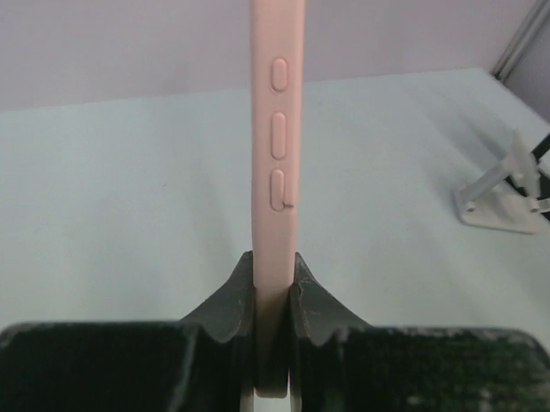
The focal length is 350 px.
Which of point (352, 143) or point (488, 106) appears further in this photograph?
point (488, 106)

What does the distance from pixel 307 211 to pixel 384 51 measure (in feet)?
1.316

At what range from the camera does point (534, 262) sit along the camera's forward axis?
0.440 meters

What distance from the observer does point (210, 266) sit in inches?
15.46

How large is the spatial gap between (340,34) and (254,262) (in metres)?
0.605

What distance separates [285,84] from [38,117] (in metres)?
0.572

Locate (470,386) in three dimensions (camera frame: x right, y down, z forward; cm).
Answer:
(1.7, 1.6, 3.0)

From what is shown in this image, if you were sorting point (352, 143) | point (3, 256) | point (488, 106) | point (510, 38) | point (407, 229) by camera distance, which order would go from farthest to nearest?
point (510, 38) → point (488, 106) → point (352, 143) → point (407, 229) → point (3, 256)

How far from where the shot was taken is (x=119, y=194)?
44.5 cm

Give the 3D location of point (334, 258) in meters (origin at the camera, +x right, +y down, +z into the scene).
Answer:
(0.071, 0.063, 0.415)

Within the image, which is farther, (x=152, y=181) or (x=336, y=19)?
(x=336, y=19)

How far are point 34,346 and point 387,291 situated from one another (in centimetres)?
40.0

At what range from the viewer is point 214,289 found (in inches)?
14.81

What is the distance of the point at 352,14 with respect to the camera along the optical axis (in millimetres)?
583

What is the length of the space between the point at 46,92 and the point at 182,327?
24.13 inches

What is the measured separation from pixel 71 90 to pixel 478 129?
0.677 metres

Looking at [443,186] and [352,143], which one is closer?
[443,186]

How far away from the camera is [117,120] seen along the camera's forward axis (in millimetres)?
532

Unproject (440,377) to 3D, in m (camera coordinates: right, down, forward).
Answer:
(0.015, 0.015, 0.030)

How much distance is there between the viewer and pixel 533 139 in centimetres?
61.1

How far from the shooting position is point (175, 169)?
0.481 meters

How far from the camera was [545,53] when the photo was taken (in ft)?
2.283

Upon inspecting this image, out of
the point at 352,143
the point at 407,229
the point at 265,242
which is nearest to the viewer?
the point at 265,242
